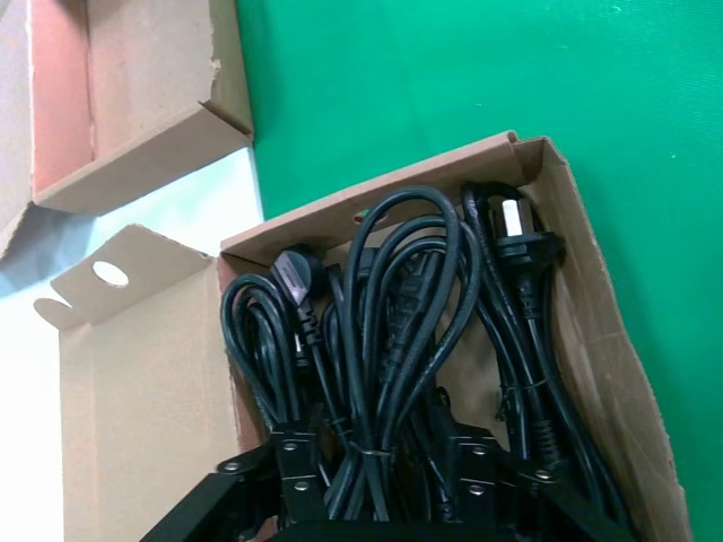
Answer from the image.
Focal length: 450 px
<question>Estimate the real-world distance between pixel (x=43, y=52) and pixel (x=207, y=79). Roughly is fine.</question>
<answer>The vector from pixel (x=43, y=52) to pixel (x=207, y=79) has a length of 0.18 meters.</answer>
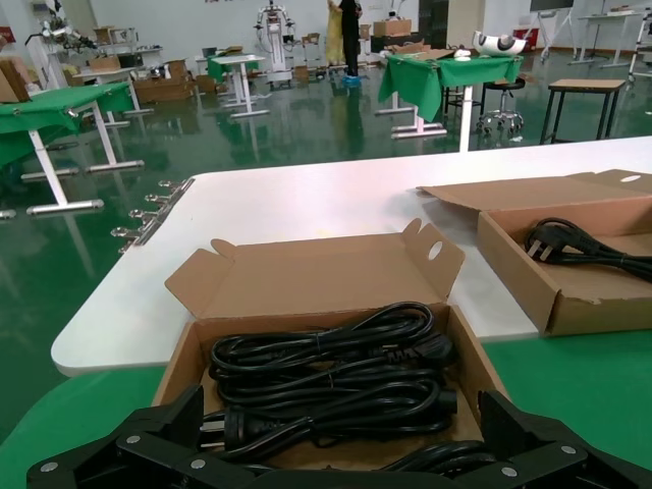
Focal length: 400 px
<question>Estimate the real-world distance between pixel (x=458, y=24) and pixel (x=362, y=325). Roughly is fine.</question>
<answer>The vector from pixel (x=458, y=24) to pixel (x=362, y=325) has a length of 7.08 meters.</answer>
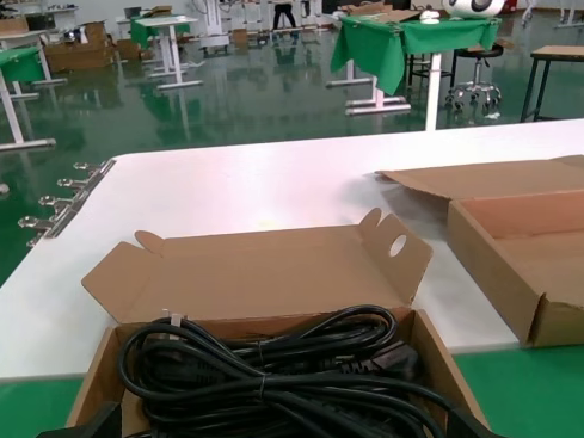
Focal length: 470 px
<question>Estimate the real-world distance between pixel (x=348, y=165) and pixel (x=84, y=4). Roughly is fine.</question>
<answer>The vector from pixel (x=348, y=165) to pixel (x=84, y=4) has a length of 6.99 meters.</answer>
